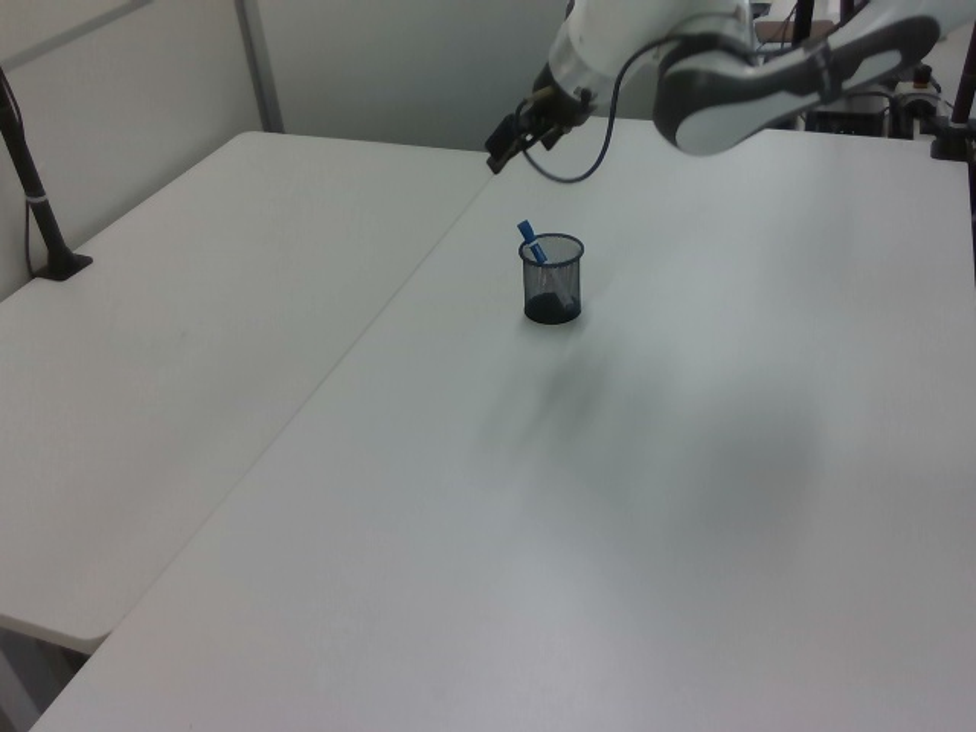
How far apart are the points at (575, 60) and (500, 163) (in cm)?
19.1
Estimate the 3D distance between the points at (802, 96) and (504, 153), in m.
0.340
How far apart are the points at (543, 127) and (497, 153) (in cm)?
6.1
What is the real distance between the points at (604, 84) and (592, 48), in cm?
4.5
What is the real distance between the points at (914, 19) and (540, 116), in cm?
38.9
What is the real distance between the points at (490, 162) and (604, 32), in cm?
25.2
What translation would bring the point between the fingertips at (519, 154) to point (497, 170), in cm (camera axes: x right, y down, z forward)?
-2.7, 2.6, -3.4
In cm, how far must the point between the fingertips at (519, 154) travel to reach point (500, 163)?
5.4
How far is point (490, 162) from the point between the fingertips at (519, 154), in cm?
5.5
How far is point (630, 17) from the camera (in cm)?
88.0
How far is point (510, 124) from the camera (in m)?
1.037
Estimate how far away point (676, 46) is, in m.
0.908
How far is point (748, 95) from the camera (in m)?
0.864
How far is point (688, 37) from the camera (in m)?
0.902
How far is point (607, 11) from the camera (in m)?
0.890
